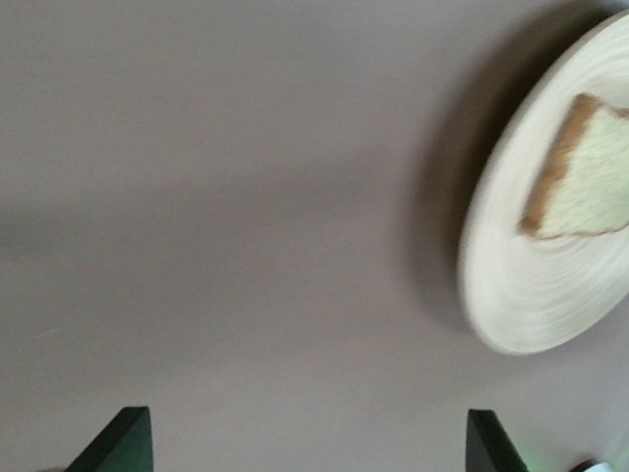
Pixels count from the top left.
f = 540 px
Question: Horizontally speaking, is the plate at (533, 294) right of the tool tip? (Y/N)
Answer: Y

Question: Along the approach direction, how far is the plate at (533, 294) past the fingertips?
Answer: 0.311 m or so.

